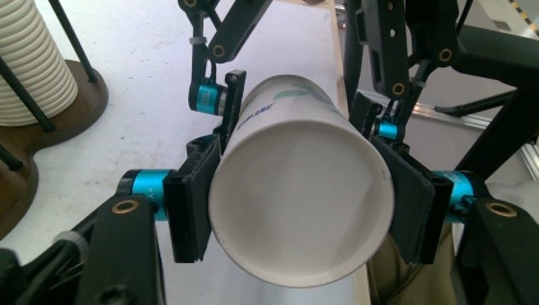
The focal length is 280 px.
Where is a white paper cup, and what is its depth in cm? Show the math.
Pixel: (301, 191)
Edge pixels: (224, 154), (389, 222)
Span in pixels = sqrt((389 - 224)**2 + (222 - 154)**2) = 178 px
Physical span ~ 5.2 cm
Depth = focal length * physical span / span in pixels = 280 * 5.2 / 178 = 8.2 cm
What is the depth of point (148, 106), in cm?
27.1
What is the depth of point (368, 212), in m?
0.081
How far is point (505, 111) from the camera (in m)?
0.354
